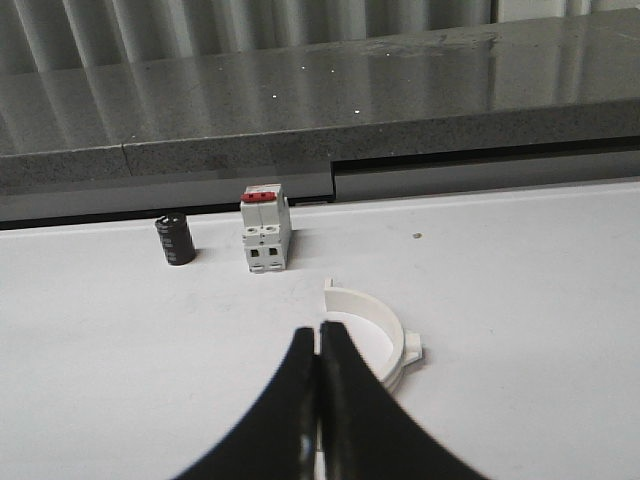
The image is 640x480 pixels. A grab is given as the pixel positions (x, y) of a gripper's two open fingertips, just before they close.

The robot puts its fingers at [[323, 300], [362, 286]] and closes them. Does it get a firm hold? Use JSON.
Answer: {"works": false, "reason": "off_balance"}

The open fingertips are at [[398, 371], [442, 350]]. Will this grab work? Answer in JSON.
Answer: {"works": false, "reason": "finger_hits_object"}

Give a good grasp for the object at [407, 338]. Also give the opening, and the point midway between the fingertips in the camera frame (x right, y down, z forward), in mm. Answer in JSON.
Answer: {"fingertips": [[370, 333], [404, 320]], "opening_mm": 29, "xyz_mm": [54, 75, 374]}

